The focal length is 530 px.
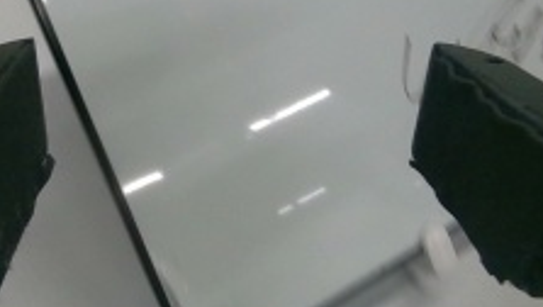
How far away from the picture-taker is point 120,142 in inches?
6.83

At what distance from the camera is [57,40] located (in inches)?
6.30

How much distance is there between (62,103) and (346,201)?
169mm

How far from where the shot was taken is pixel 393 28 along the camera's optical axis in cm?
21.9

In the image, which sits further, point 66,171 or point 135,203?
point 66,171

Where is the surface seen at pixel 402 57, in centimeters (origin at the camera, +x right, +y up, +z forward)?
(5.2, 4.0, 22.2)

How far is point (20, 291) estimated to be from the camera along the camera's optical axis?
233 mm

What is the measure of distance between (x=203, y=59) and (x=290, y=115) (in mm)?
41

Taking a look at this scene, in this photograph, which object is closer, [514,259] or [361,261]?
[514,259]

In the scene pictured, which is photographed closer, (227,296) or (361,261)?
(227,296)

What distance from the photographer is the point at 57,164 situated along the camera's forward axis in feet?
0.879

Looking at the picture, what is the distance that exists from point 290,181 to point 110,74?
0.260 feet

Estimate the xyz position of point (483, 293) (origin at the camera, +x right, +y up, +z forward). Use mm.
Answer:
(97, -65, 265)

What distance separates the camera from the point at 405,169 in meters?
0.230

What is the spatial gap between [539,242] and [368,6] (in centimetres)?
14.8

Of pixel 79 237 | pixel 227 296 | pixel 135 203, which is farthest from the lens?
pixel 79 237

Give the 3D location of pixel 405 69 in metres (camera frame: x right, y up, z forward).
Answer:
(0.054, 0.035, 0.224)

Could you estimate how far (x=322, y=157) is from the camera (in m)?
0.211

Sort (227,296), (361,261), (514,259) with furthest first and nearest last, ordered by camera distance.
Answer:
(361,261) → (227,296) → (514,259)

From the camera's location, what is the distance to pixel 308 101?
20.5 cm

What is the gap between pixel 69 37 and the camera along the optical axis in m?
0.162

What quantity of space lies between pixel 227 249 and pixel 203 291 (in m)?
0.017

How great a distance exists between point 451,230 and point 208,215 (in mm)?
114
